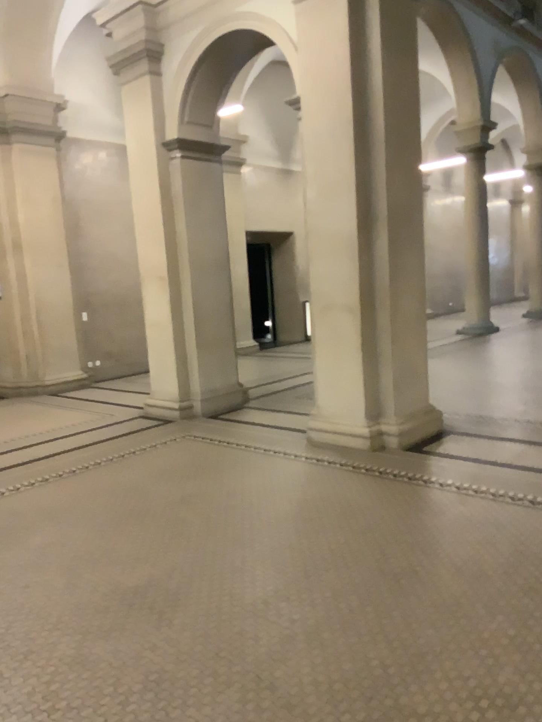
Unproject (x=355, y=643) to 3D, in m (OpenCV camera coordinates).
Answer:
(0.36, 1.22, 2.48)

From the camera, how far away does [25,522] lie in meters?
4.01

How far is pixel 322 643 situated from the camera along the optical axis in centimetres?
249

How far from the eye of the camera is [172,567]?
325 cm

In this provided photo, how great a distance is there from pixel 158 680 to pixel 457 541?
1.81m

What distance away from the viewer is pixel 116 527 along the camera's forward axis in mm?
3832

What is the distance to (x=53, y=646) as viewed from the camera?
2605 mm

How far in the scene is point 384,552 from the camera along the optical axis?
128 inches

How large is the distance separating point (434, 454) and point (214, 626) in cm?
277

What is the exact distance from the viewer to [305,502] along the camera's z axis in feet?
13.4

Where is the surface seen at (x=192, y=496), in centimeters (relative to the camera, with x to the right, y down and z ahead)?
(-57, 105, 431)

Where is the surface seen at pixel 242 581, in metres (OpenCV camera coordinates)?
(-0.14, 1.18, 3.05)

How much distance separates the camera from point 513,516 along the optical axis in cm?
363

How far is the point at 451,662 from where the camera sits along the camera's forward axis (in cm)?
232

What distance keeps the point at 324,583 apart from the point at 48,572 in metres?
1.55
